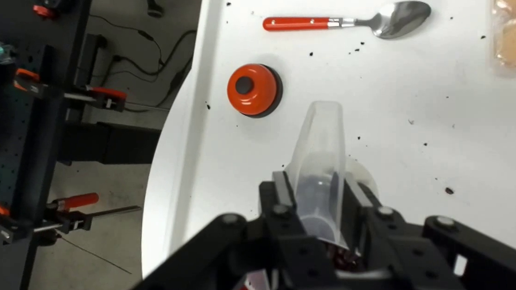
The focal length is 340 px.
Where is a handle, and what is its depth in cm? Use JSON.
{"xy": [275, 23], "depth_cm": 42.9}
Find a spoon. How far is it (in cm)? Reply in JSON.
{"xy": [401, 16], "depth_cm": 36.5}
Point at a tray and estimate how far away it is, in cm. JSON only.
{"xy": [444, 125], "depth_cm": 36.2}
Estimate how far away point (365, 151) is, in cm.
39.4
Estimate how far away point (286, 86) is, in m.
0.433
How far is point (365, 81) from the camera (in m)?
0.395
